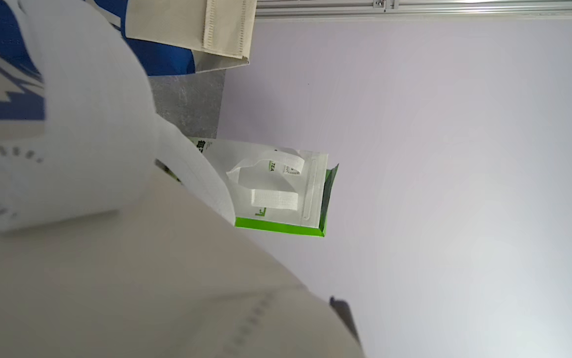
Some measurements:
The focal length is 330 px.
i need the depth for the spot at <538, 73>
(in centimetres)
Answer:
66.5 centimetres
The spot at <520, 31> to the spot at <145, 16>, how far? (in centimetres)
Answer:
80.1 centimetres
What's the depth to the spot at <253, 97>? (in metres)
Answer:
0.824 metres
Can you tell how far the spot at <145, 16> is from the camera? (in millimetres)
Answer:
237 millimetres
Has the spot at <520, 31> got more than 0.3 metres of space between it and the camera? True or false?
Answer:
true
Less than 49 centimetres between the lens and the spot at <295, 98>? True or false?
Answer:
false
